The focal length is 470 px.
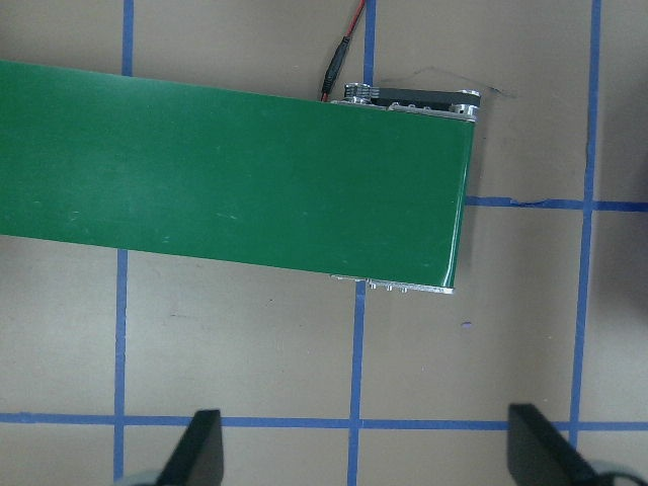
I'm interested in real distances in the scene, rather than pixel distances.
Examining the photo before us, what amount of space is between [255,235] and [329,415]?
21.8 centimetres

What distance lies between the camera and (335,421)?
498 mm

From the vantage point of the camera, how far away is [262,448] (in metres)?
0.496

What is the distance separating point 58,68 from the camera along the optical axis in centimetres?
40.5

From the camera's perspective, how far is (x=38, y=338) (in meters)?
0.479

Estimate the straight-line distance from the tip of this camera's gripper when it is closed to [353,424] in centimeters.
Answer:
36.6

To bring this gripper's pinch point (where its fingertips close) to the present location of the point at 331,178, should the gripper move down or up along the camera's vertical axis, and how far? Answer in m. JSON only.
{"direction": "up", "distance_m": 0.114}

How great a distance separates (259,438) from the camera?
495 millimetres

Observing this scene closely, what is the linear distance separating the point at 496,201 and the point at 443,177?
107 millimetres

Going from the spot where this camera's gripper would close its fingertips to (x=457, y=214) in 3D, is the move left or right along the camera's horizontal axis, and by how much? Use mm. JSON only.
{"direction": "right", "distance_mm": 103}

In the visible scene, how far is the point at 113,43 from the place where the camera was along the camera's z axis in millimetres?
469

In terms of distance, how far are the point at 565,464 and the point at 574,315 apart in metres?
0.446

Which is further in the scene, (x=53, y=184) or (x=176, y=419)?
(x=176, y=419)

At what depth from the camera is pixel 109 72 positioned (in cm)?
47.0

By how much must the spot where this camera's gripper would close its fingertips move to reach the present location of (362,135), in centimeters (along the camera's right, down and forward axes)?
(1.8, -15.3, 25.4)

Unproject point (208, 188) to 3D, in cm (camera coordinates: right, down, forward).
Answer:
(-10.7, -4.5, 41.2)

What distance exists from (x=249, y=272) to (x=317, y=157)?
0.148 m

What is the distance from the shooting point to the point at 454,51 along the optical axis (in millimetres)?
484

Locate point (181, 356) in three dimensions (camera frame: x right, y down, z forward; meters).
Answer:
(-0.154, 0.122, 0.487)

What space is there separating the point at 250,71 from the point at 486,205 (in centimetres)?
28.1

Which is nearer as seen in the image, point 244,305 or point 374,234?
point 374,234

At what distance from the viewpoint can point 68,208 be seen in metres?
0.409

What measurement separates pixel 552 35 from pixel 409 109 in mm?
204

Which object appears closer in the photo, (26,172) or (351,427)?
(26,172)

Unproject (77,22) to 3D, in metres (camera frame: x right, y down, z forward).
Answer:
(-0.253, -0.218, 0.466)
